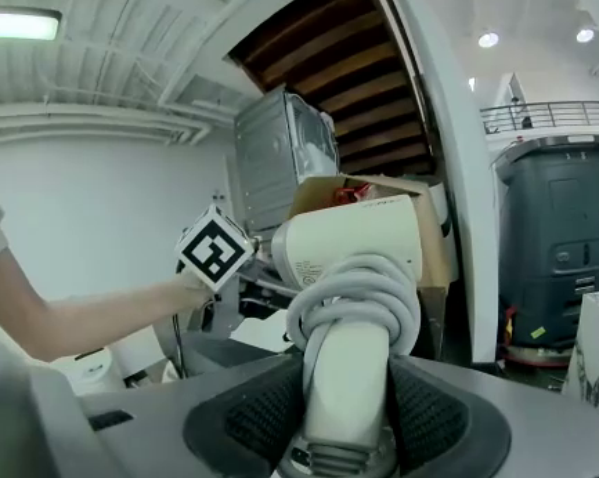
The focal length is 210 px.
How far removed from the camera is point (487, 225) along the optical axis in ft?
1.849

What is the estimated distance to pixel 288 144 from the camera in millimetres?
1151

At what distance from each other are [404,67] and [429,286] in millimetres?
1778

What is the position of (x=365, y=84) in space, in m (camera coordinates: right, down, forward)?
(0.518, -1.383, 1.572)

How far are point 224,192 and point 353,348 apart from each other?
305.5 cm

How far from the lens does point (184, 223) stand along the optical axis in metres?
2.433

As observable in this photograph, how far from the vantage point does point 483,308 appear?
1.931 ft

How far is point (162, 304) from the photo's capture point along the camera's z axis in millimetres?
235

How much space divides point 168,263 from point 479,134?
9.076ft

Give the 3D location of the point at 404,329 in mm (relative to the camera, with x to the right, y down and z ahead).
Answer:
(50, 45, 88)

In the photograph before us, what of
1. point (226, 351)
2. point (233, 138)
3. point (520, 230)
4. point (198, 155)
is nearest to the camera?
point (226, 351)

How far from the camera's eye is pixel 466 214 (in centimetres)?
63.6

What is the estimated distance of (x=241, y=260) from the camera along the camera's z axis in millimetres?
235

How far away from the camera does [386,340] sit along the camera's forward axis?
85 mm

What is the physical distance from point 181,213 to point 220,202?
0.549m

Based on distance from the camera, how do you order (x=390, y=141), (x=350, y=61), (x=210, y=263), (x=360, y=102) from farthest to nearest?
(x=390, y=141), (x=360, y=102), (x=350, y=61), (x=210, y=263)

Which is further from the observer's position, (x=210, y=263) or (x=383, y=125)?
(x=383, y=125)

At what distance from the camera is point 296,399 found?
8.4 cm

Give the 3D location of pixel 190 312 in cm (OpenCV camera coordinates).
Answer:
(-14.4, 9.2, 25.7)

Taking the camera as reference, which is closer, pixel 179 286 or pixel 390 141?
pixel 179 286

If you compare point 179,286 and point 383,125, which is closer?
point 179,286

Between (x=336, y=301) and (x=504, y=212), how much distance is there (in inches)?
42.77

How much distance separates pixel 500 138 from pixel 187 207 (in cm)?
631.8
